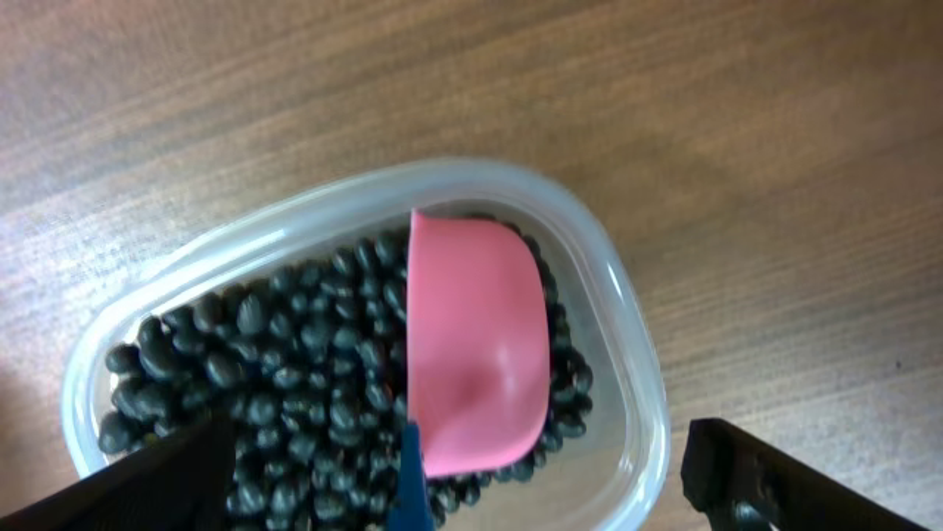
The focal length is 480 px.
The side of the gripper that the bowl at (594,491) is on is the right.
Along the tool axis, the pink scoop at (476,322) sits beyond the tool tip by 3.3 cm.
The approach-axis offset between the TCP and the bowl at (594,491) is 7.3 cm.
